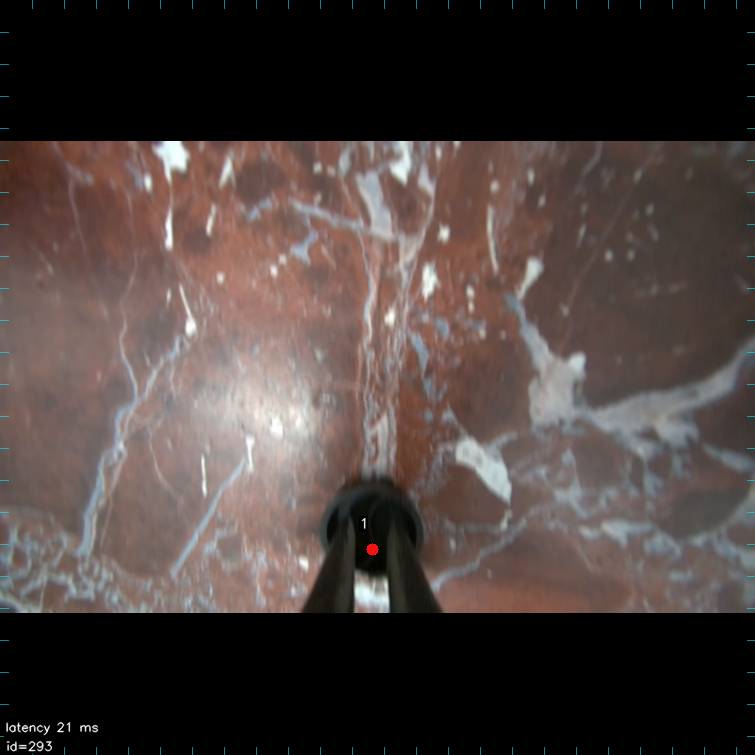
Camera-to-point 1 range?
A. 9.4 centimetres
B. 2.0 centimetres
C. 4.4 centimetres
A.
